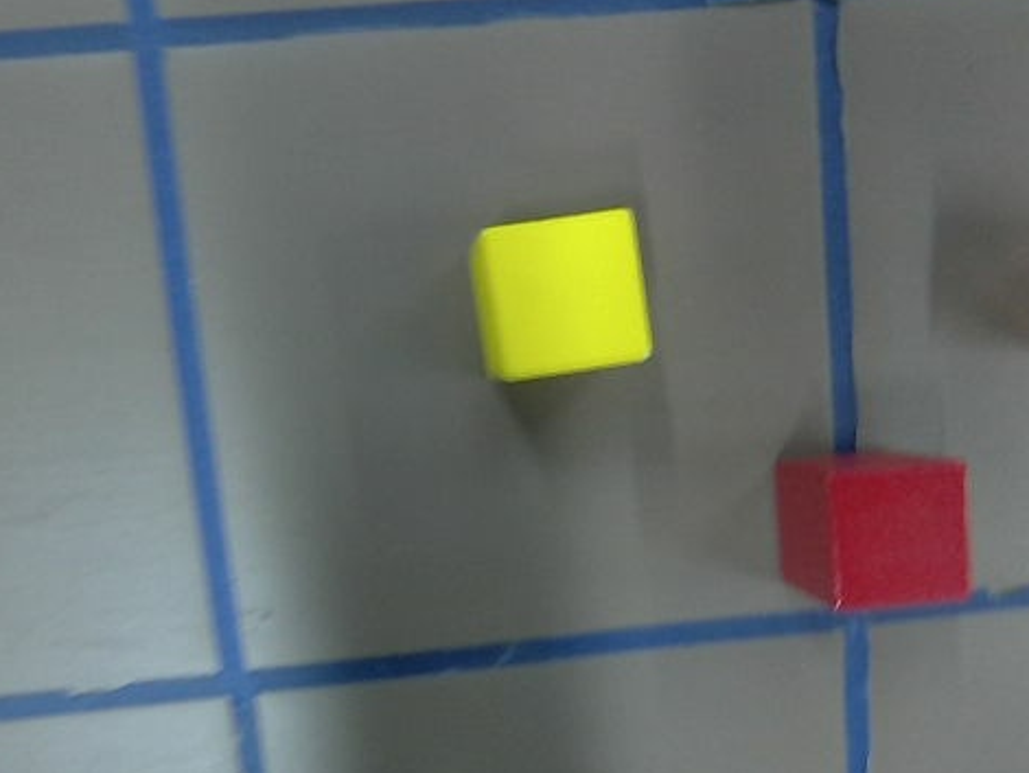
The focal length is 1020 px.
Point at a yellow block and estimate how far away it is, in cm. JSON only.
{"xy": [557, 283], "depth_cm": 32.9}
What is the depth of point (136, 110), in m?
0.36
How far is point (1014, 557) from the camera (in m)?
0.40
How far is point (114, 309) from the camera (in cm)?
37.1
